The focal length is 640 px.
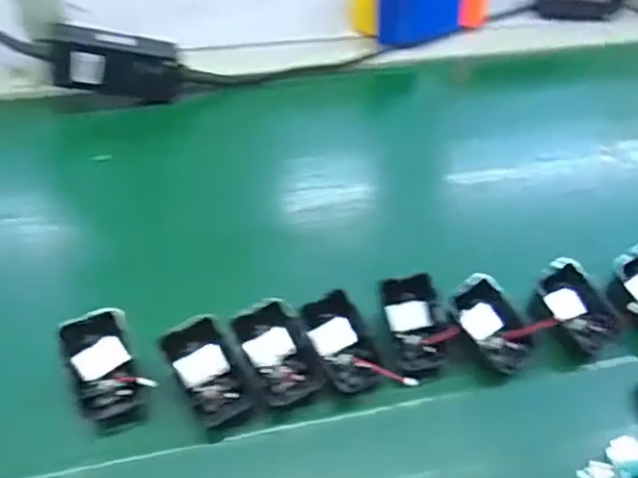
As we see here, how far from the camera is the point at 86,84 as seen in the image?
0.621m

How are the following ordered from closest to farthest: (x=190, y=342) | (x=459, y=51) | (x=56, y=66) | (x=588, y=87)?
(x=190, y=342)
(x=56, y=66)
(x=459, y=51)
(x=588, y=87)

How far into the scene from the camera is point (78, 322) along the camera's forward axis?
1.438 feet

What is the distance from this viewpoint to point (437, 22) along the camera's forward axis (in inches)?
29.00

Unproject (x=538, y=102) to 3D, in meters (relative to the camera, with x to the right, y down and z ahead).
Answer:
(0.327, -0.202, 0.943)

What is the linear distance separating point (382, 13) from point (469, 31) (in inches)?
4.55

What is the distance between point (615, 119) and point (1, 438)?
1002 millimetres

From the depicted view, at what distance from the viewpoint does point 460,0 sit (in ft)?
2.381

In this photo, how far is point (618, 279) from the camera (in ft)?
1.565

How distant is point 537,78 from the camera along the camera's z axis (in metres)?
0.927

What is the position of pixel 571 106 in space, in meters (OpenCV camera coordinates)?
(0.374, -0.195, 0.931)

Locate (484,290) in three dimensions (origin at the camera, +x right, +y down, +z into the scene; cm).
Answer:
(12.2, 3.8, 46.1)

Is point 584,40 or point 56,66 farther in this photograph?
point 584,40

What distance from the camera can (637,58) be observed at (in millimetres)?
877

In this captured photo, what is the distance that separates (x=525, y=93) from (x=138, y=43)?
57.6 centimetres

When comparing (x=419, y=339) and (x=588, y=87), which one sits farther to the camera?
(x=588, y=87)

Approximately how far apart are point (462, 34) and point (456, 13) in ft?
0.086

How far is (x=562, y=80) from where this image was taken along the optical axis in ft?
2.990

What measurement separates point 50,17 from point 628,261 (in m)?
0.547

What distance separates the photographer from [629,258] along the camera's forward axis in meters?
0.479

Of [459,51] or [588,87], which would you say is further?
[588,87]

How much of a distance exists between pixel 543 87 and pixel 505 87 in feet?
0.177

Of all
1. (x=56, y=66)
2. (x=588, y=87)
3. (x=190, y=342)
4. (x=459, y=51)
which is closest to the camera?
(x=190, y=342)
